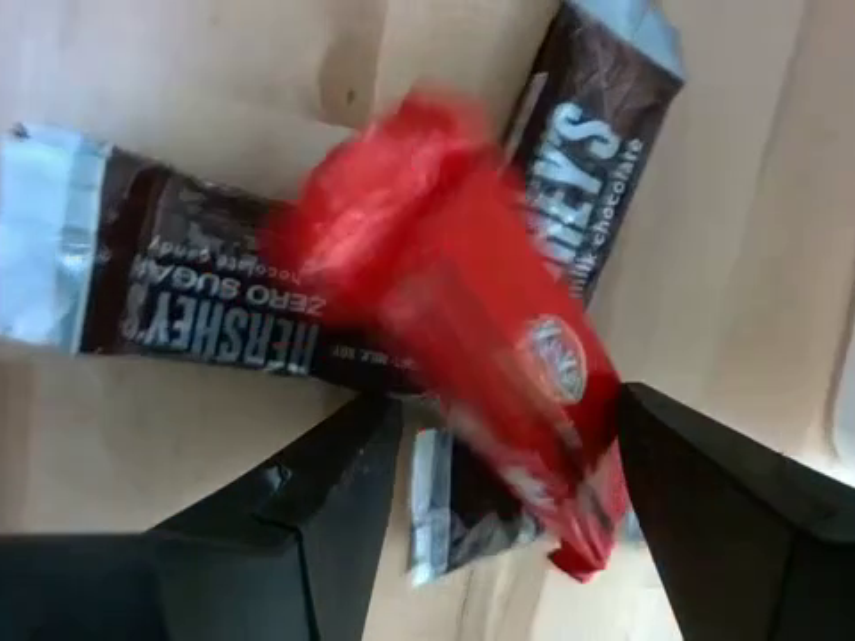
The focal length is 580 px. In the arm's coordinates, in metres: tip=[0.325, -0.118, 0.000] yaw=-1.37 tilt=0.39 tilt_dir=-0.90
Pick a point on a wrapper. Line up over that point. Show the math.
Wrapper: at (567, 481)
Going straight down, the gripper lands at: (520, 414)
Gap right in the image ≈ 0.002 m
Gap up in the image ≈ -0.007 m
Image right, in the arm's axes = (cos(yaw), sin(yaw)) = (cos(-1.37), sin(-1.37)) = (0.199, -0.980)
Image up, in the arm's axes = (-sin(yaw), cos(yaw)) = (0.980, 0.199)
Move = gap right · image right + gap up · image up = 0.002 · (0.199, -0.980) + (-0.007) · (0.980, 0.199) = (-0.006, -0.003) m
Goal = tip + move = (0.325, -0.118) + (-0.006, -0.003) = (0.319, -0.121) m
Length of the move = √((-0.006)² + (-0.003)²) = 0.007 m
Lined up to begin with (within 0.02 m)? 0.007 < 0.02, so yes
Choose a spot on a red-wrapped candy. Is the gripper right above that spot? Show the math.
Red-wrapped candy: at (469, 305)
Going straight down, the gripper lands at: (520, 414)
Gap right in the image ≈ -0.017 m
Gap up in the image ≈ 0.024 m
Image right, in the arm's axes = (cos(yaw), sin(yaw)) = (cos(-1.37), sin(-1.37)) = (0.199, -0.980)
Image up, in the arm's axes = (-sin(yaw), cos(yaw)) = (0.980, 0.199)
Move = gap right · image right + gap up · image up = -0.017 · (0.199, -0.980) + 0.024 · (0.980, 0.199) = (0.020, 0.021) m
Goal = tip + move = (0.325, -0.118) + (0.020, 0.021) = (0.345, -0.097) m
Length of the move = √(0.020² + 0.021²) = 0.029 m
Lined up (within 0.02 m)? 0.029 ≥ 0.02, so no
